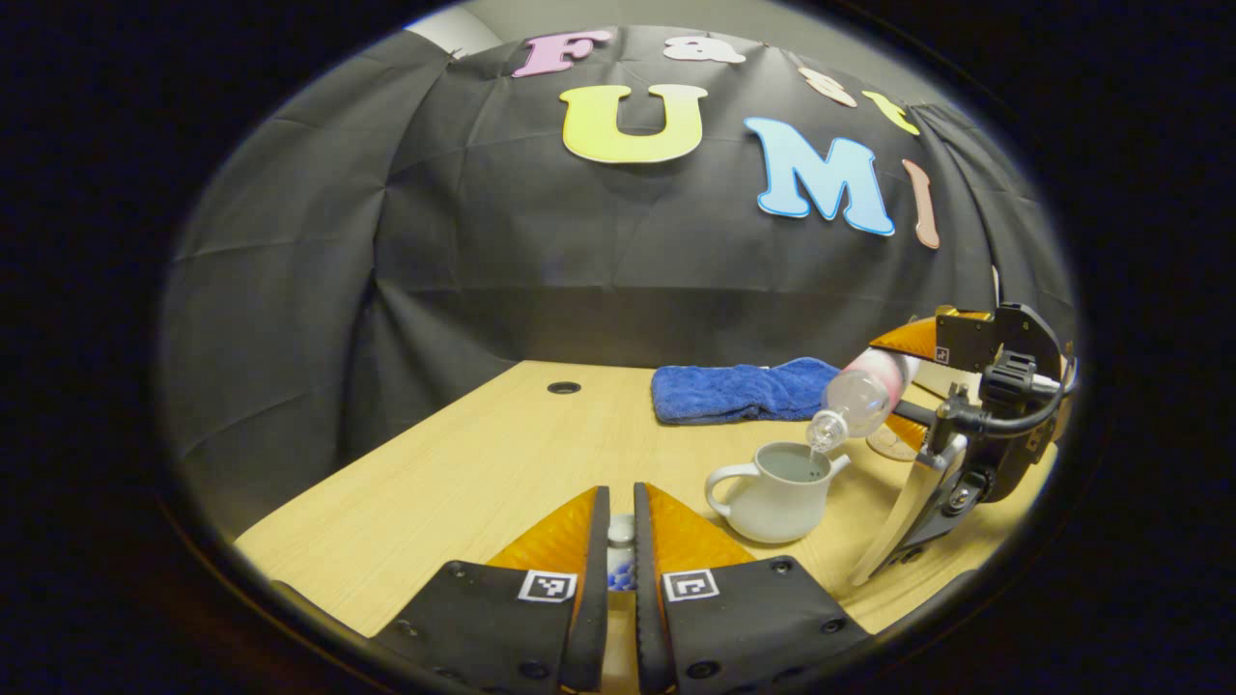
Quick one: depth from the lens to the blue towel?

444 millimetres

